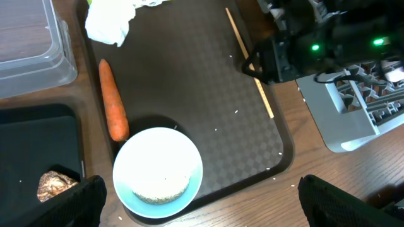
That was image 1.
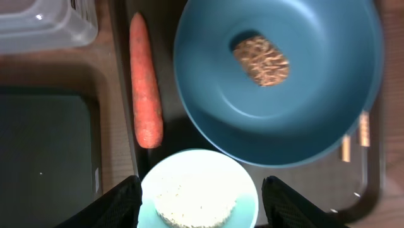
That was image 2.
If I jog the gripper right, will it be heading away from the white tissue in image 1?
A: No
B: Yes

B

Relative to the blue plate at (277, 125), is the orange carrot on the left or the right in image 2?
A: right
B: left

B

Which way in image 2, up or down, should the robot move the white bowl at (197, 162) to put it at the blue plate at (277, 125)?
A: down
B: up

B

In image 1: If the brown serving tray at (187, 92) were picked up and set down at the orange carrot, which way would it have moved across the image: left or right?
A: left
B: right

A

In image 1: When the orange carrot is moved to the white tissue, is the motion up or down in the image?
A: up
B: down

A

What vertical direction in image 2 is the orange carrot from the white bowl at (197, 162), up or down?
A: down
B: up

B

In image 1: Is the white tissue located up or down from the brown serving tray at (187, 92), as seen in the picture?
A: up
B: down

A

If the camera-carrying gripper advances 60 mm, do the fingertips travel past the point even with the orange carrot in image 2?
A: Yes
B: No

B

